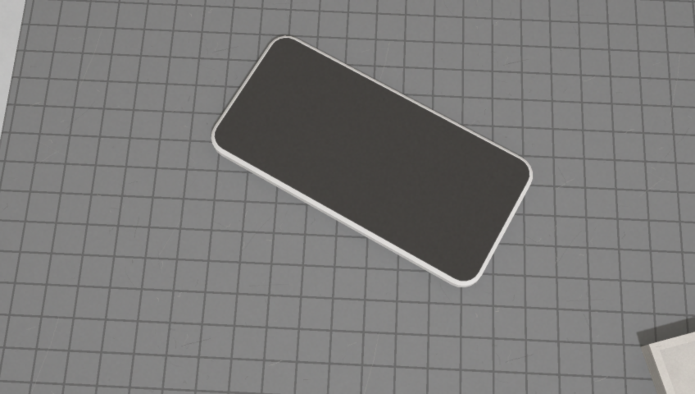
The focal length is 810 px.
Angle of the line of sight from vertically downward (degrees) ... 17
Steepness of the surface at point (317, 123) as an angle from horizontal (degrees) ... 0
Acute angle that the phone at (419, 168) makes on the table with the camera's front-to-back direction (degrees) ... 60
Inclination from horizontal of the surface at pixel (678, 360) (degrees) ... 0
